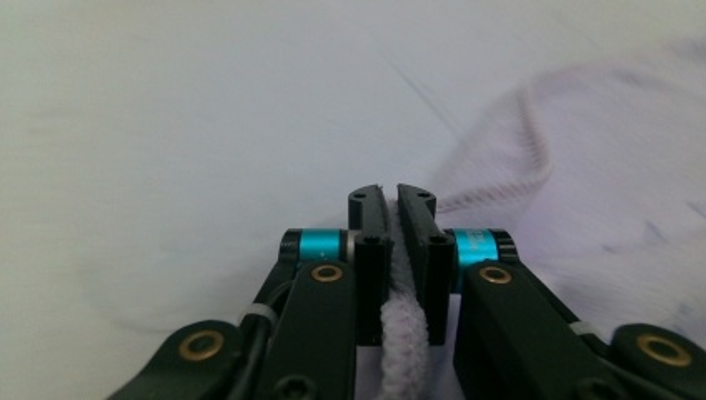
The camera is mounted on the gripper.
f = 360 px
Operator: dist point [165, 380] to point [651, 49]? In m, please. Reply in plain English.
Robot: My estimate is 0.315 metres.
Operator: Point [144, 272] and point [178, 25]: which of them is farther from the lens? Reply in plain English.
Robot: Point [178, 25], I'd say.
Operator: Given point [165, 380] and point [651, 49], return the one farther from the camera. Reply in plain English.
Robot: That's point [651, 49].
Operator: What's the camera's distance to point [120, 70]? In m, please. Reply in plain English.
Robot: Roughly 0.166 metres.
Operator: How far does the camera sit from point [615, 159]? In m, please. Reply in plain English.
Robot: I'd estimate 0.172 metres.
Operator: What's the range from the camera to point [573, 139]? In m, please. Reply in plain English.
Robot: The depth is 0.176 metres.
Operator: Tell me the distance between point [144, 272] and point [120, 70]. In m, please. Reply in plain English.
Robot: It's about 0.105 metres.
